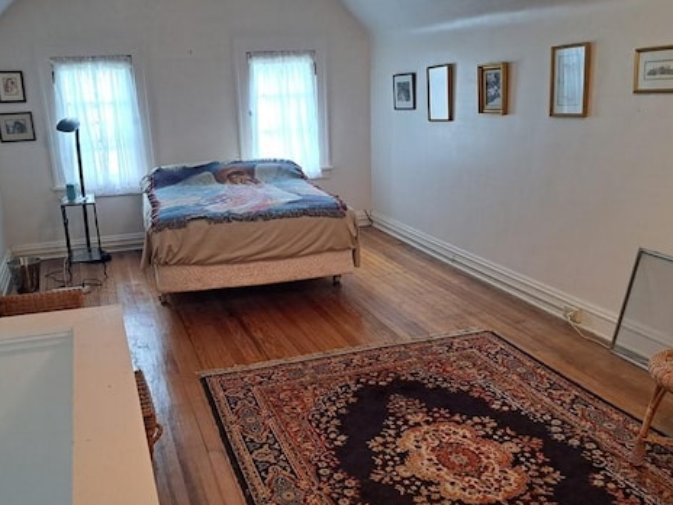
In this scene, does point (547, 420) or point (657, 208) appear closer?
point (547, 420)

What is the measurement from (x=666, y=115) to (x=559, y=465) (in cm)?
187

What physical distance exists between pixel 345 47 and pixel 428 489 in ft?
16.4

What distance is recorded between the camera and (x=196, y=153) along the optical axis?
6099 millimetres

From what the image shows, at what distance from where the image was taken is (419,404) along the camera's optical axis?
2.99 m

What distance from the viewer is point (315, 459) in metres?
2.55

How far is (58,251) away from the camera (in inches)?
228

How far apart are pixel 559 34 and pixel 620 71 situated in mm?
559

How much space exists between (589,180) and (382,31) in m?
3.07

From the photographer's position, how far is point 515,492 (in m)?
2.34

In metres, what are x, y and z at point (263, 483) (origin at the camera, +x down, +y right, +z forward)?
(0.90, -0.29, 2.39)

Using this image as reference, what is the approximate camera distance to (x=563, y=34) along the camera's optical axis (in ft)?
12.9

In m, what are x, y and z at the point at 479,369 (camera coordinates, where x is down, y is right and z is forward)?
(0.62, 0.75, 3.36)

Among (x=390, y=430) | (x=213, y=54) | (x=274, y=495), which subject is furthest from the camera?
(x=213, y=54)

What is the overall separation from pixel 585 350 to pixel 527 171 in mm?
1324

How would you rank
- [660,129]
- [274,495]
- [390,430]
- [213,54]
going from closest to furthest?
1. [274,495]
2. [390,430]
3. [660,129]
4. [213,54]

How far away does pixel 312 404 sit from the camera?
299 centimetres

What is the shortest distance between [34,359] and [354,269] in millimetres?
3237

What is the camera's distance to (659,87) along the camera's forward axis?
331 cm

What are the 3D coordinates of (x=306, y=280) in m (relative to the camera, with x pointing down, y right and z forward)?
(0.23, -0.24, 4.97)

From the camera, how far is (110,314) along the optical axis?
1.88 meters

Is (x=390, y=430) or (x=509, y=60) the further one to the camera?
(x=509, y=60)

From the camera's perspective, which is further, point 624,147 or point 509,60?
point 509,60
